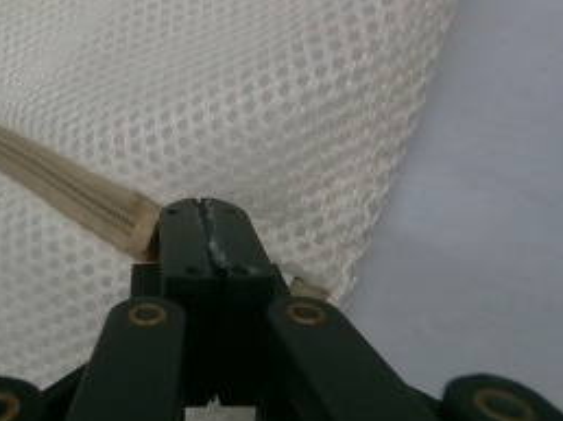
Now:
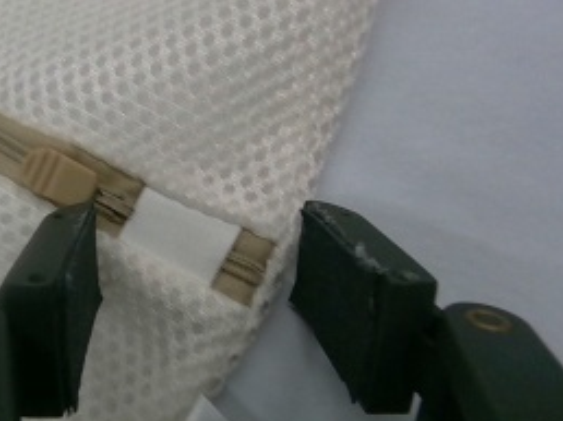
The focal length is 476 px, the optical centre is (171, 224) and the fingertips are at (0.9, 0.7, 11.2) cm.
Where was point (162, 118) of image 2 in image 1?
[220, 171]
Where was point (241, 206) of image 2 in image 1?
[293, 255]
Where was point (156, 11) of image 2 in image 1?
[217, 70]
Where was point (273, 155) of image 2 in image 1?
[327, 207]
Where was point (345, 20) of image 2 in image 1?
[403, 76]
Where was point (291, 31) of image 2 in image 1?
[347, 89]
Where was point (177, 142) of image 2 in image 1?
[234, 193]
